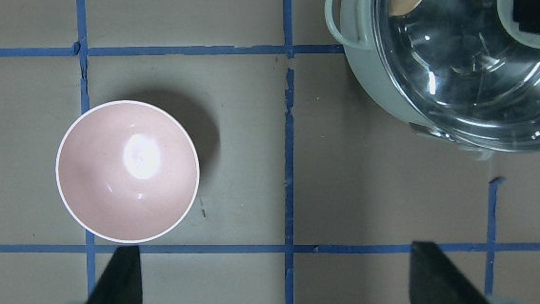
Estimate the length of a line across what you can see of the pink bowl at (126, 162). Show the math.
True size: about 14.4 cm
Edge pixels: (56, 172), (198, 172)
Size in the image = 198 - 56 = 142 px
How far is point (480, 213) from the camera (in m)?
0.521
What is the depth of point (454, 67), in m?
0.462
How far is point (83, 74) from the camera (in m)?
0.518
